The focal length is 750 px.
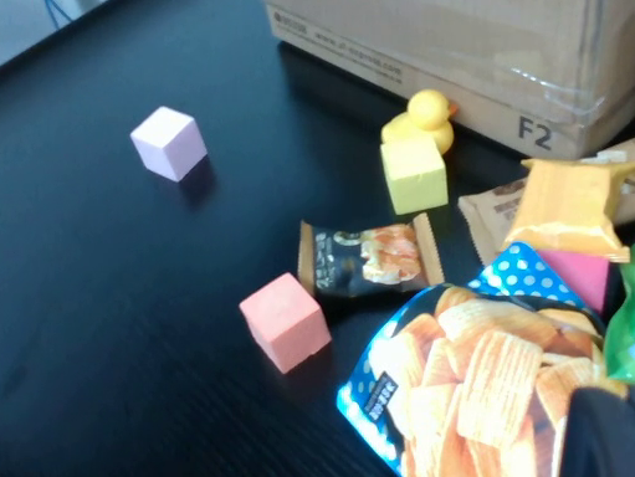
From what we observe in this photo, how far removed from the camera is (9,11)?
810 millimetres

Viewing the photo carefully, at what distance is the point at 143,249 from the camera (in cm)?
53.4

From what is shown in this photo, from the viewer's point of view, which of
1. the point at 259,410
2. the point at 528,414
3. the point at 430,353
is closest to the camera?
the point at 528,414

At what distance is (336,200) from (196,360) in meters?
0.151

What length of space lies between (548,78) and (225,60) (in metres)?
0.300

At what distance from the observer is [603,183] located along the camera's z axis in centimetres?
43.9

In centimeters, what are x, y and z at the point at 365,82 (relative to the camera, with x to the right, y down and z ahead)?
(3.9, -12.7, 61.1)

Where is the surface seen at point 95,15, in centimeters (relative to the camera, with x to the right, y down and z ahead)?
(-21.9, -22.0, 74.9)

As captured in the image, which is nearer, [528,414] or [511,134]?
[528,414]

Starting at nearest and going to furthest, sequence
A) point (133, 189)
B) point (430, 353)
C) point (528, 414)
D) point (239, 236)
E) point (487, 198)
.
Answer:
point (528, 414) < point (430, 353) < point (487, 198) < point (239, 236) < point (133, 189)

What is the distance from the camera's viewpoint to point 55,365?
48.3 cm

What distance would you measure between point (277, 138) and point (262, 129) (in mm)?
17

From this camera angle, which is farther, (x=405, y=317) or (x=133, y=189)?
(x=133, y=189)

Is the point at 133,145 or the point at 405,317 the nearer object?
the point at 405,317

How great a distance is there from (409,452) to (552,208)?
6.68 inches

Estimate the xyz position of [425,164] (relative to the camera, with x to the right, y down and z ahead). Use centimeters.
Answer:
(7.1, -4.9, 49.4)

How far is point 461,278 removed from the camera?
0.466m

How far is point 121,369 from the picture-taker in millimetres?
472

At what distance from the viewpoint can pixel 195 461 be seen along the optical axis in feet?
1.383

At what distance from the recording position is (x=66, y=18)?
843mm

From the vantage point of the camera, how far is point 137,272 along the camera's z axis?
20.51 inches

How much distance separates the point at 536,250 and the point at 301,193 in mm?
181

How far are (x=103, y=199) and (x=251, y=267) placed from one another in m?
0.145
